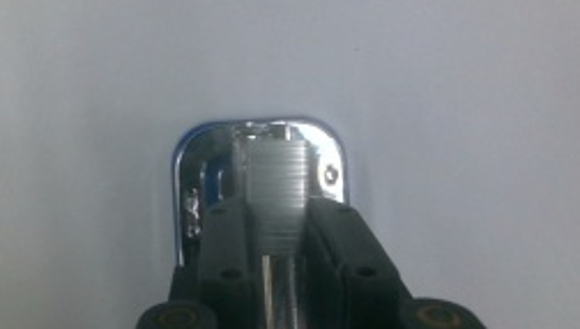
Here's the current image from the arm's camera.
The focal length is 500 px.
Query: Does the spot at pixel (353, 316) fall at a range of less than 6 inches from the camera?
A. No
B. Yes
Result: B.
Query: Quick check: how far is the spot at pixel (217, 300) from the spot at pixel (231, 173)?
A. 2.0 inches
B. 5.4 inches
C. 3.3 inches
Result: C.
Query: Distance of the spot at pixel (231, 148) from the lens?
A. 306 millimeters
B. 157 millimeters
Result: B.
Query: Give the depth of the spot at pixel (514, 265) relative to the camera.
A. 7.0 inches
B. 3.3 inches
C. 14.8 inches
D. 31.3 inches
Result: A.
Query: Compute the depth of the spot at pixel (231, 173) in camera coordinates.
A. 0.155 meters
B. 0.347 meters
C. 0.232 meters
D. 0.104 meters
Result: A.
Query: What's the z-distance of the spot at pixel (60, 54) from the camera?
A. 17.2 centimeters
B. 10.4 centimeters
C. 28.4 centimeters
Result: A.
